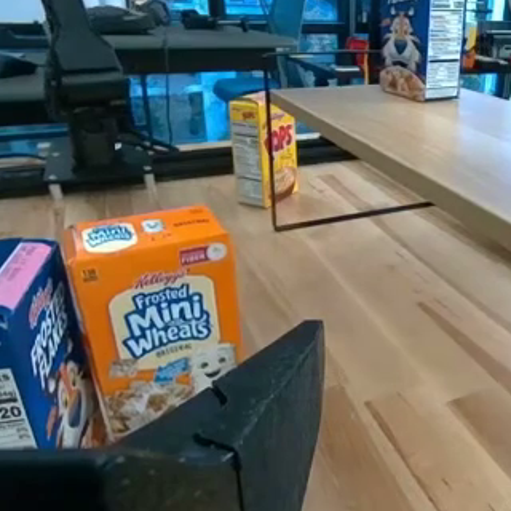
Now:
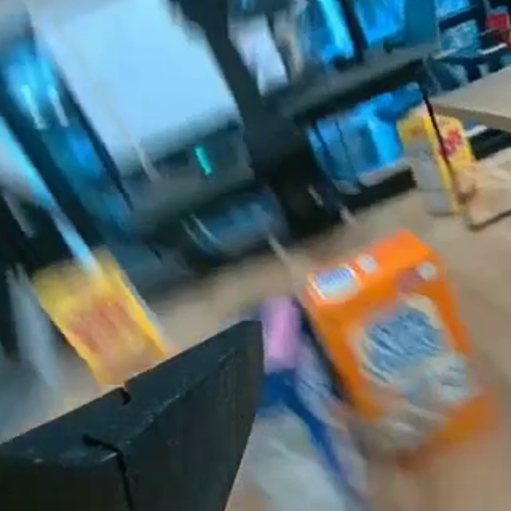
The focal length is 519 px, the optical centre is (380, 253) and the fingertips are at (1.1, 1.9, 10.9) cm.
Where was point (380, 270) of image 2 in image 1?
[165, 237]
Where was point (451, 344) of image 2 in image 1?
[221, 332]
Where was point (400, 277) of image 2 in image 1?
[185, 249]
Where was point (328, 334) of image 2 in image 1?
[84, 289]
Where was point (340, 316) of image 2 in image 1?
[104, 274]
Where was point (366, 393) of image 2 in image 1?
[109, 364]
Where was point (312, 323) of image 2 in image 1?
[67, 272]
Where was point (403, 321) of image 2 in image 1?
[175, 296]
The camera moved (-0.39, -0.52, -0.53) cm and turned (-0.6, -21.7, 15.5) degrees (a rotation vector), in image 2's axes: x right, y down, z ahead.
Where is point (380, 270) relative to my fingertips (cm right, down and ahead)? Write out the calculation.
Same point in image 1: (165, 237)
Lens distortion: small
Corrected for the turn = (165, 237) rotated by (0.6, 21.7, -15.5) degrees = (373, 261)
Disparity in y = 261 - 270 = -9 px, too small to triangulate
Depth ≈ 27.3 cm
Right of the camera = (x - centre x) * depth / focal length = (380 - 380) * 27.3 / 519 = 0.0 cm
Down from the camera = (y - centre y) * depth / focal length = (270 - 253) * 27.3 / 519 = 0.9 cm
From the fingertips = (right, down, depth) - fingertips = (0.0, 0.9, 27.3) - (1.1, 1.9, 10.9) = (-1.1, -1.0, 16.4) cm
Would the fingertips close on that exact spot? no
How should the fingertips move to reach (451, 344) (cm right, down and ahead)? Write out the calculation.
Same point in image 1: (221, 332)
Lens distortion: small
Corrected for the turn = (221, 332) rotated by (0.6, 21.7, -15.5) degrees = (445, 336)
Disparity in y = 336 - 344 = -8 px, too small to triangulate
Depth ≈ 29.7 cm
Right of the camera = (x - centre x) * depth / focal length = (451 - 380) * 29.7 / 519 = 4.1 cm
Down from the camera = (y - centre y) * depth / focal length = (344 - 253) * 29.7 / 519 = 5.2 cm
From the fingertips = (right, down, depth) - fingertips = (4.1, 5.2, 29.7) - (1.1, 1.9, 10.9) = (3.0, 3.3, 18.8) cm
Would the fingertips close on that exact spot? no
